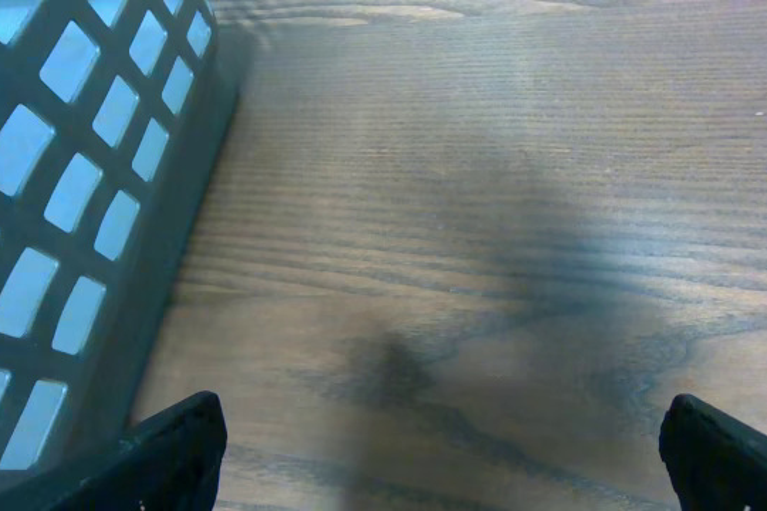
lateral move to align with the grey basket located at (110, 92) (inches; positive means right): -4.6
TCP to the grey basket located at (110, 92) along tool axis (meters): 0.101
